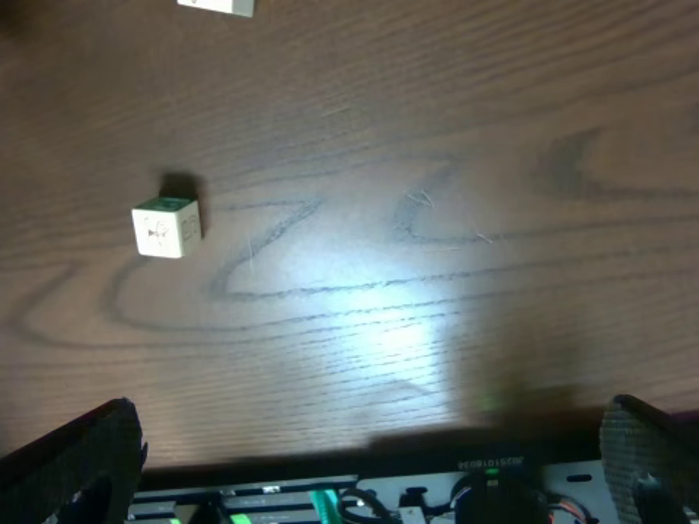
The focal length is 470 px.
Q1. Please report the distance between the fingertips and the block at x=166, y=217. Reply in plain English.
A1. Distance is 23.3 cm.

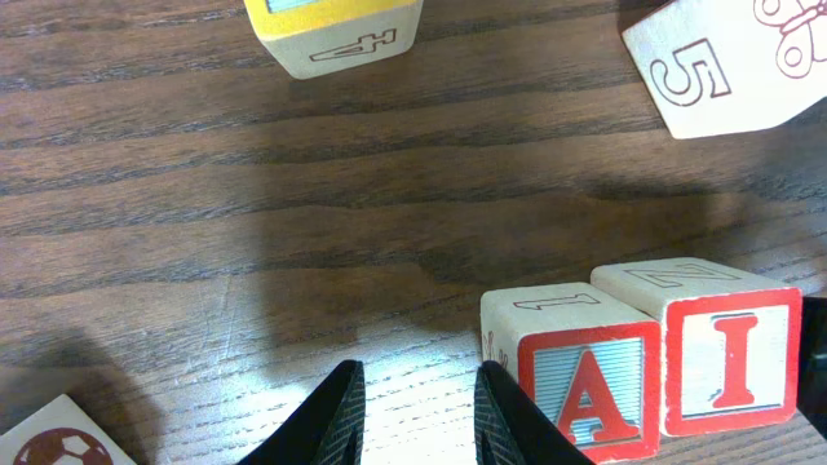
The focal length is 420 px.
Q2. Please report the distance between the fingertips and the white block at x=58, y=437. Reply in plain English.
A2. Distance is 8.0 cm.

